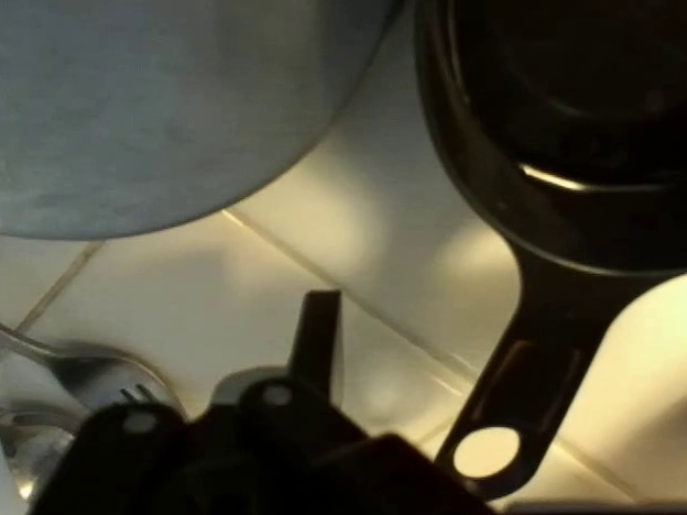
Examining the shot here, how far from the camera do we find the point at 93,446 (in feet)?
0.358

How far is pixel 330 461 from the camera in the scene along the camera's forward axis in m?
0.097

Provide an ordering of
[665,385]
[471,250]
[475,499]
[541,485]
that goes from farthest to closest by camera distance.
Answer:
[541,485], [665,385], [471,250], [475,499]

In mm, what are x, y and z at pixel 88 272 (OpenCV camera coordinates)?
(-67, 4, 217)

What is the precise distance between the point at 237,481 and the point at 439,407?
0.133 m

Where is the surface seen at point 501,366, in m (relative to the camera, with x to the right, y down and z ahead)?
(0.033, 0.023, 0.167)

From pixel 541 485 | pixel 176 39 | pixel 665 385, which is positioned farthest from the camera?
pixel 541 485

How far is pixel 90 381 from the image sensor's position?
233 mm

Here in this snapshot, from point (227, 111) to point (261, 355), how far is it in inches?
3.78

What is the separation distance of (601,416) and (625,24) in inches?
5.05

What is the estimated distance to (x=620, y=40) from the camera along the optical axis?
15.5 cm

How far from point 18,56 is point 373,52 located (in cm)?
6.5

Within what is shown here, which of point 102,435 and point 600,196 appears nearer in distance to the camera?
point 102,435

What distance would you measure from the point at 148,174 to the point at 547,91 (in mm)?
83

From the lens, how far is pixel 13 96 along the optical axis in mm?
155

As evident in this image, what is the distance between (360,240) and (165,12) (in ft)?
0.270

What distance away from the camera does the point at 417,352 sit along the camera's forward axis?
22.8 cm

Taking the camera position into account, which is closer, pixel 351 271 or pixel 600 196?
pixel 600 196

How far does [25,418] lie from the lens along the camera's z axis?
24.6 centimetres

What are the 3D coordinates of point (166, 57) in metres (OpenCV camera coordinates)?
(-0.032, -0.036, 0.147)

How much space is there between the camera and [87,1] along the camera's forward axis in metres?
0.142

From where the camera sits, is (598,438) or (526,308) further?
(598,438)

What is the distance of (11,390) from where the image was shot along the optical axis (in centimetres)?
24.3
